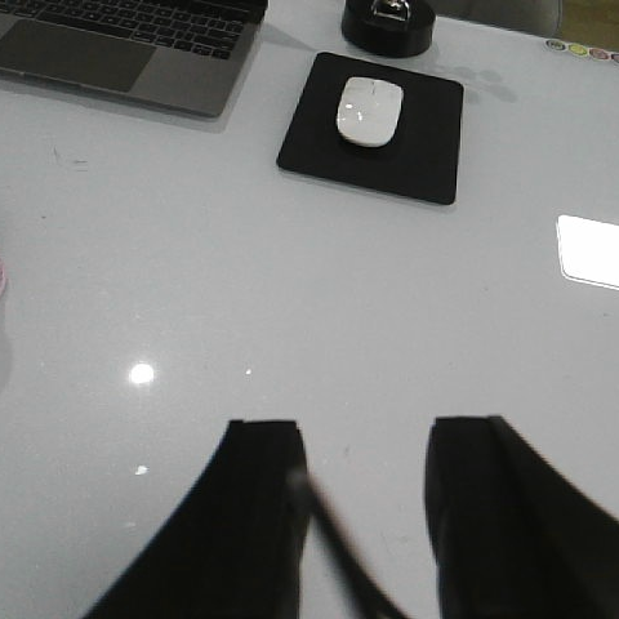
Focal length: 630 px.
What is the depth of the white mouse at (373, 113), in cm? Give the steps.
Actual size ≈ 5.7 cm
Opposite edges: (340, 105), (397, 119)
Size in pixels = √((397 - 340)² + (119 - 105)²) = 59 px
Depth = focal length × actual size / size in pixels = 630 × 5.7 / 59 = 60.9 cm
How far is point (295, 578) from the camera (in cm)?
9.7
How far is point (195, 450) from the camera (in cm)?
38.6
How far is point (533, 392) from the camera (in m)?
0.452
